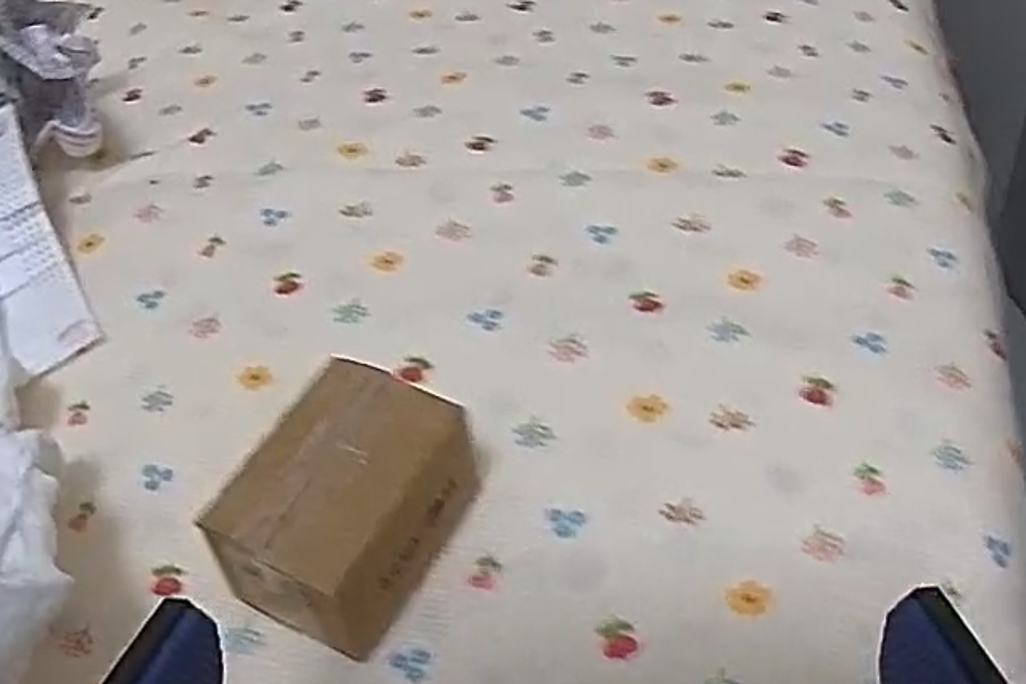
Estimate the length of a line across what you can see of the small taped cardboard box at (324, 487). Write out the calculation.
True size ≈ 3.8 cm
Edge pixels: (259, 445), (432, 557)
Size in the image = √((432 - 259)² + (557 - 445)²) = 206 px
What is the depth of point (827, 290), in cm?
23.5
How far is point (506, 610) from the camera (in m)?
0.179
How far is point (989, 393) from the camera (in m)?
0.214
